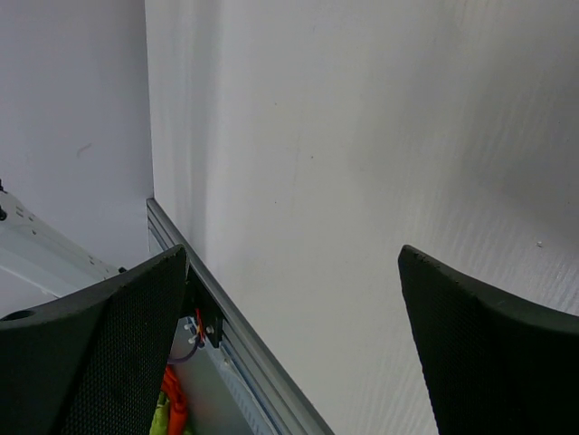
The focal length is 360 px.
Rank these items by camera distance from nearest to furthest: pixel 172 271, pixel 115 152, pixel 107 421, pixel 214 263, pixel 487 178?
pixel 107 421, pixel 172 271, pixel 487 178, pixel 214 263, pixel 115 152

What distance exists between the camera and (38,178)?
647 millimetres

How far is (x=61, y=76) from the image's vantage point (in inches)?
24.09

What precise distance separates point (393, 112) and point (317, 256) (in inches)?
5.29

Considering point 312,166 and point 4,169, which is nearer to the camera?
point 312,166

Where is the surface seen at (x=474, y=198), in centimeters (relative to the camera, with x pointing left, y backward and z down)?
(-9.7, -18.1, -0.7)

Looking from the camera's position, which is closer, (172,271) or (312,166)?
(172,271)

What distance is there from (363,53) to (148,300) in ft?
0.656

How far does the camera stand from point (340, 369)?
28.5cm

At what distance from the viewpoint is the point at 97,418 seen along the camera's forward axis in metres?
0.077

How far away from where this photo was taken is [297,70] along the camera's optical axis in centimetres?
28.6

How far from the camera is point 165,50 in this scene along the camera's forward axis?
548 millimetres

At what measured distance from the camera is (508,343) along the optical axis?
7.3 cm

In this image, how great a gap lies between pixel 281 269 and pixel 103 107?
0.543m

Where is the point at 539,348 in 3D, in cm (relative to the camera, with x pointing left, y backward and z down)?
(-4.8, -6.4, 2.6)

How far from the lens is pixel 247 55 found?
0.350m

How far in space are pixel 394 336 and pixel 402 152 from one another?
0.407 feet

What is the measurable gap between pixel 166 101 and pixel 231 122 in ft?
0.783

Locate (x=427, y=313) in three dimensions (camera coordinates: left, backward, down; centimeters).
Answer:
(-4.6, -11.4, 3.4)

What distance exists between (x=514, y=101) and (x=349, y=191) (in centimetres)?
12.2

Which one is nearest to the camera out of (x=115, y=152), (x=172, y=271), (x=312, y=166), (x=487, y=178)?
(x=172, y=271)

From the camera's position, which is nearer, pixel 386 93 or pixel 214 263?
pixel 386 93

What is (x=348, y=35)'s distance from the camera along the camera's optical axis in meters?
0.233
